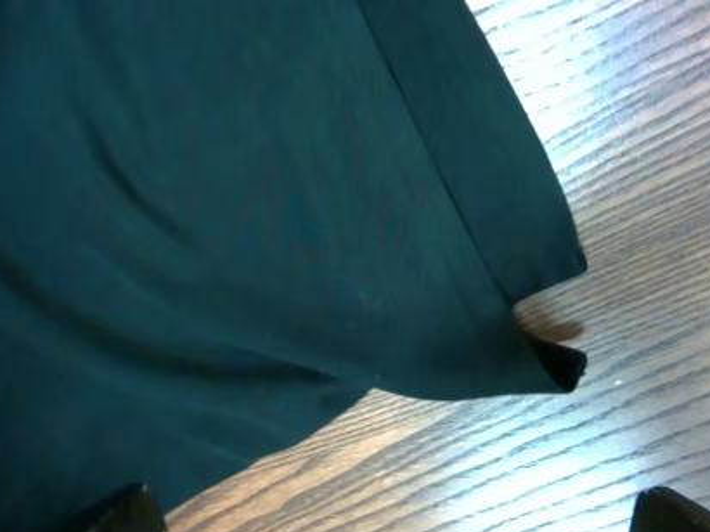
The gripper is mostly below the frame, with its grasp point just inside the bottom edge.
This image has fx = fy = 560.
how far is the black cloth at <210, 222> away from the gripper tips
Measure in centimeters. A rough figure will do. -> It measures 20 cm.
